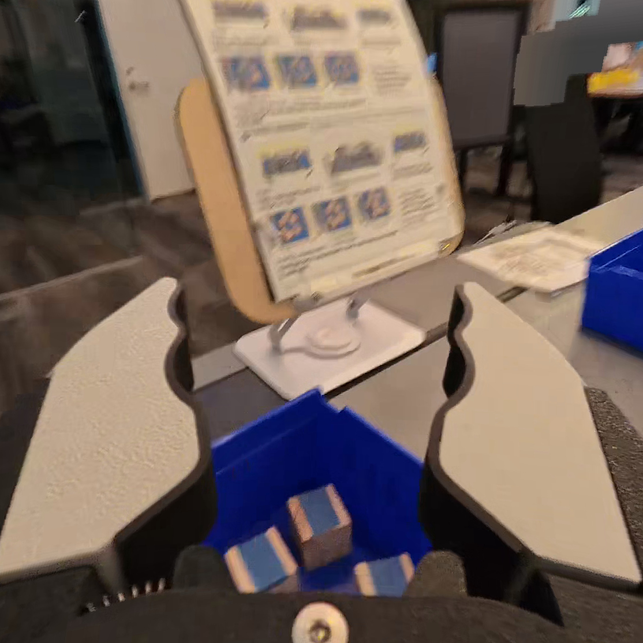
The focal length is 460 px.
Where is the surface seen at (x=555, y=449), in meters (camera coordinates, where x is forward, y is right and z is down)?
(0.077, 0.038, 0.021)

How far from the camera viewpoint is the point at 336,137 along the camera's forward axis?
48.1 cm

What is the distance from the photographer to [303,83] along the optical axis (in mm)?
459

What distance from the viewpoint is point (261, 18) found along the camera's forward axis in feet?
1.443

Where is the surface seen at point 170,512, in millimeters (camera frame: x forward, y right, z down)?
(67, -22, 27)

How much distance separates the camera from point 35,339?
2.066 metres

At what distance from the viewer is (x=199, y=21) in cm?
40.3

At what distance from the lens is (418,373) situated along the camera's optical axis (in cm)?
57.9

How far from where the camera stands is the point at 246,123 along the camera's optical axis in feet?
1.391

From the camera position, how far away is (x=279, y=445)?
38.8 cm

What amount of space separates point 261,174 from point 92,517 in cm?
40.8

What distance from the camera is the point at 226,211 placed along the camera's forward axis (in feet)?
1.382

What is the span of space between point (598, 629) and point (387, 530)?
1.119 feet

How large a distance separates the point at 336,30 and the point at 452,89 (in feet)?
2.104

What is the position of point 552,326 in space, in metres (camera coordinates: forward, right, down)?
(0.662, 0.329, 0.005)
